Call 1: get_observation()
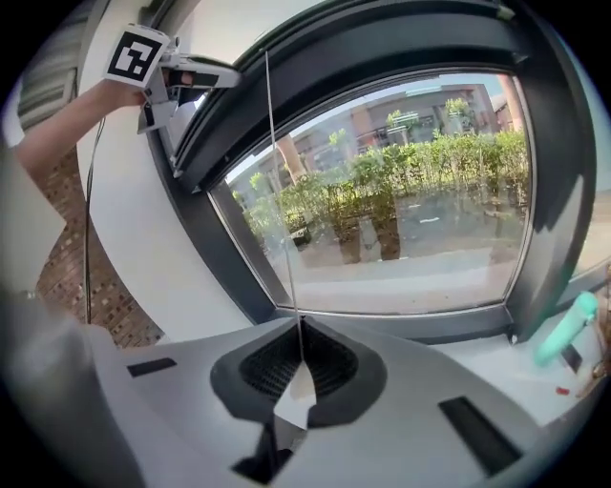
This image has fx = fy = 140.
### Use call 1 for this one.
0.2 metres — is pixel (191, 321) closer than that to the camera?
No.

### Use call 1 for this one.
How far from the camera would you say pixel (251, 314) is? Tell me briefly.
0.532 metres or so.

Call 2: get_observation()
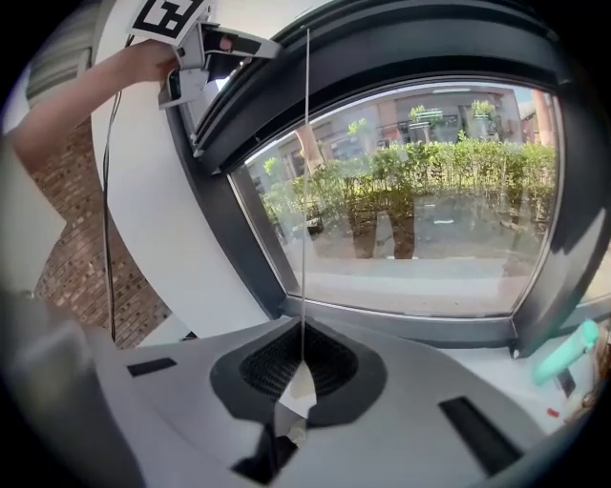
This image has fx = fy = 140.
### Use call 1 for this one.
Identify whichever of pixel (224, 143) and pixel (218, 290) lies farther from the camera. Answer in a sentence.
The farther one is pixel (218, 290).

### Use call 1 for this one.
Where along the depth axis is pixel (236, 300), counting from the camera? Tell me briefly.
0.496 metres from the camera.

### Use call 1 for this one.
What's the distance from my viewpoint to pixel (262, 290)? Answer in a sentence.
Pixel (262, 290) sits about 0.579 metres away.

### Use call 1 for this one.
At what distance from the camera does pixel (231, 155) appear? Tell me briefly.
Roughly 0.289 metres.

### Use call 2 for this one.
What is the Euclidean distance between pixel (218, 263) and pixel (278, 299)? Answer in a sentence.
They're about 0.299 metres apart.

